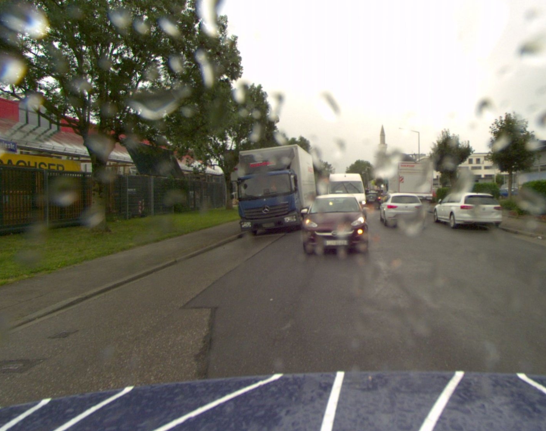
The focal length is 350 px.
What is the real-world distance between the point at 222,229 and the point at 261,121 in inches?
428

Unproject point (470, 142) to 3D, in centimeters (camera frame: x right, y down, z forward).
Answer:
(1916, -702, 3073)

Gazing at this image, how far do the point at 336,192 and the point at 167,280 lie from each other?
11.5 meters

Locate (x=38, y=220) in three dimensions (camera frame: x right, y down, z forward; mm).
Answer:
(-9007, 127, 16230)

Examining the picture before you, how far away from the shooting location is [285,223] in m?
13.6

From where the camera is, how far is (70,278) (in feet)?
28.2

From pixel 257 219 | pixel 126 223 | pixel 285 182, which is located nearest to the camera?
pixel 257 219

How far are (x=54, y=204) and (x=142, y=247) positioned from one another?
6801 millimetres

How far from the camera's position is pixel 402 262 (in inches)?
298

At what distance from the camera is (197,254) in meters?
11.0

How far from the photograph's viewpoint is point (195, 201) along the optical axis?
95.0 ft

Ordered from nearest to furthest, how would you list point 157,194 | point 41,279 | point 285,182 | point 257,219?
point 41,279, point 257,219, point 285,182, point 157,194

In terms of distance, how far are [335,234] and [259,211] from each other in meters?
5.70

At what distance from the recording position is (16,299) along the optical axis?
714cm

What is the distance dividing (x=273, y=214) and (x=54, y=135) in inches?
1102

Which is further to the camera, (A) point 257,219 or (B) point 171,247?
(A) point 257,219

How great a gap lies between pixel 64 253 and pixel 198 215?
44.6ft

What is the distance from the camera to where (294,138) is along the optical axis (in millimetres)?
47673

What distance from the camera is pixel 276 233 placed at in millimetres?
15531

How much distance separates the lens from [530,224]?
13.2 meters

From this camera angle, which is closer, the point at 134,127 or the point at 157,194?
the point at 134,127

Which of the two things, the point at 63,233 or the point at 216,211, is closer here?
the point at 63,233

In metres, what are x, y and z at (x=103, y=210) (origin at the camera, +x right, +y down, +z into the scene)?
(-5.90, -0.23, 14.34)
